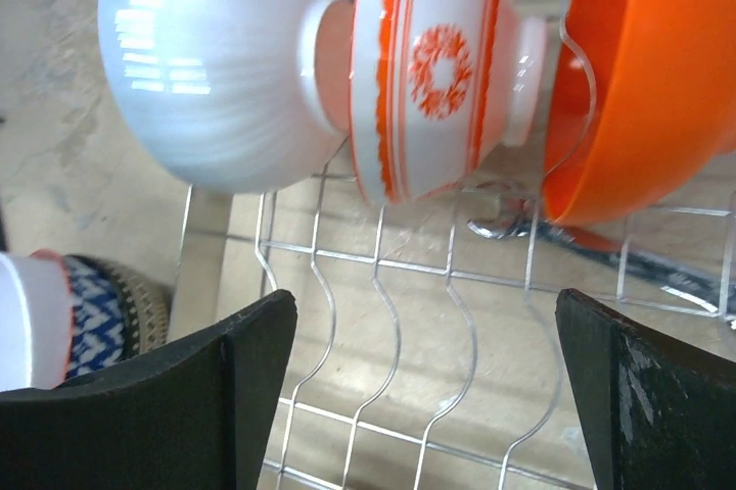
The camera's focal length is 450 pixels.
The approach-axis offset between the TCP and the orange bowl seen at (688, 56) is 38 millimetres.
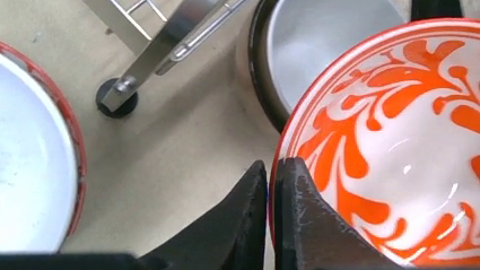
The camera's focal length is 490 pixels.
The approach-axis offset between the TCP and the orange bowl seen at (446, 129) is 20 millimetres.
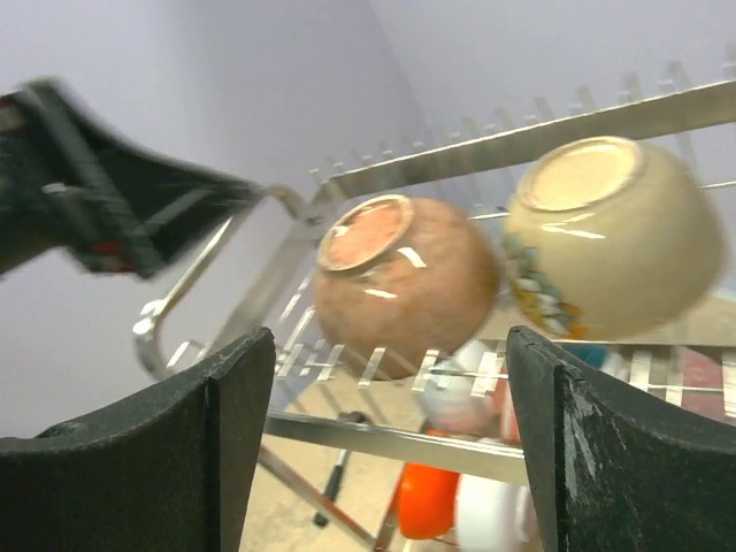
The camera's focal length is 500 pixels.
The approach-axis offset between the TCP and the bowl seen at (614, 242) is 75 millimetres.
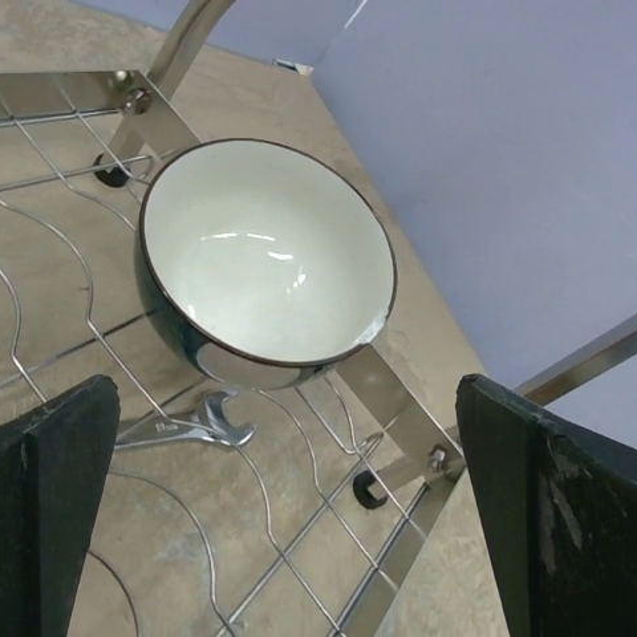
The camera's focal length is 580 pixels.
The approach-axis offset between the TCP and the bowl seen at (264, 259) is 109 millimetres.
